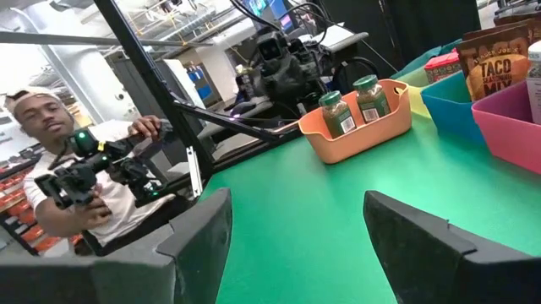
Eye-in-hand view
Q: How far do the arm's fingertips sit from the pink tray at <505, 126>?
A: About 30.4cm straight-line.
